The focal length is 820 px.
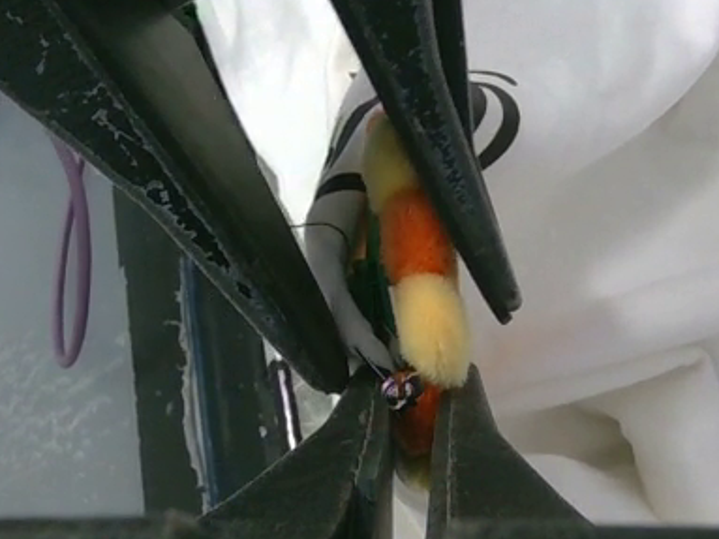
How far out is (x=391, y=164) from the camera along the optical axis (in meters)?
0.13

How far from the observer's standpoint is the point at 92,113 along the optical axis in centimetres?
10.7

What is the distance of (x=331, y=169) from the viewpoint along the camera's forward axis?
0.531 ft

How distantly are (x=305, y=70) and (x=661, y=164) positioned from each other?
0.741 feet

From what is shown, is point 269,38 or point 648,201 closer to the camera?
point 648,201

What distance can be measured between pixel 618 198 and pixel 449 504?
0.21 metres

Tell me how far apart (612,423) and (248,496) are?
0.17 meters

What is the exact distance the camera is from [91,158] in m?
0.11

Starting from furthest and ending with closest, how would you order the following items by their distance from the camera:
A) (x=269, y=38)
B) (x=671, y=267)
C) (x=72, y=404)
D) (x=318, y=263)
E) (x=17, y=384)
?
(x=17, y=384) → (x=72, y=404) → (x=269, y=38) → (x=671, y=267) → (x=318, y=263)

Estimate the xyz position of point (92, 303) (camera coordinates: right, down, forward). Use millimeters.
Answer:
(-168, 22, 542)

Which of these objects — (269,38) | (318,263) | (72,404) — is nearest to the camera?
(318,263)

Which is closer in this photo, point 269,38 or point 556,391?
point 556,391

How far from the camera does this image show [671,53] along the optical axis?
0.822 feet

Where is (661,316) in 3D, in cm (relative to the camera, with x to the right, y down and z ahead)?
(8.2, 1.3, 21.3)

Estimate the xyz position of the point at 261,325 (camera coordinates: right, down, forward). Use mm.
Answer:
(-14, 8, 123)

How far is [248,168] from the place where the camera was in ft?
0.43

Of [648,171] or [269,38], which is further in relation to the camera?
[269,38]

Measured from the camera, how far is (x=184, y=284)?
1.544 feet

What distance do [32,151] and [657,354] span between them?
22.52 inches

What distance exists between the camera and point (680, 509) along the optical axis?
0.22 metres

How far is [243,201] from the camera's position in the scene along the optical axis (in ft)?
0.39

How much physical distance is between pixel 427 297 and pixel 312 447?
2.9 cm

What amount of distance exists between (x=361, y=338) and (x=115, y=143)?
4.8 cm
